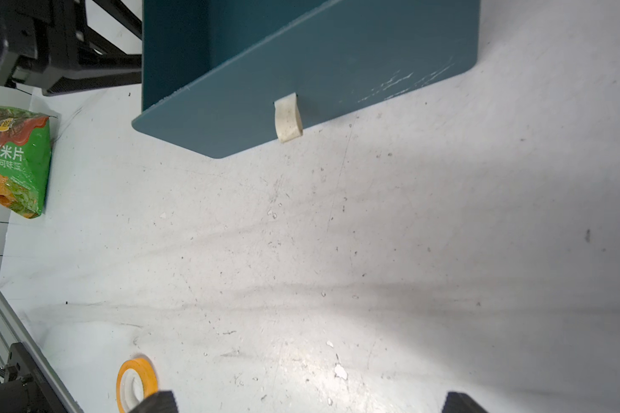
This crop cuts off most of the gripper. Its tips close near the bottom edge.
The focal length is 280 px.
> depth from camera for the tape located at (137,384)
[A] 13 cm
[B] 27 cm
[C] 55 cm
B
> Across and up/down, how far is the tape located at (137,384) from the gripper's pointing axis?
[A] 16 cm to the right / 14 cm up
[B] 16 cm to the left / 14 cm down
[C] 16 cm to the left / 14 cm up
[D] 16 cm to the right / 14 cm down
B
